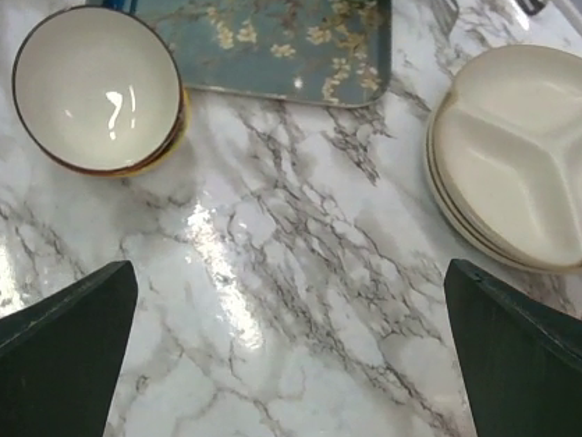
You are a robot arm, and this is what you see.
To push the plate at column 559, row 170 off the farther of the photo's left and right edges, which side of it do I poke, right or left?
Right.
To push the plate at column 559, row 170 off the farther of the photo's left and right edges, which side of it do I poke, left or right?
Right.
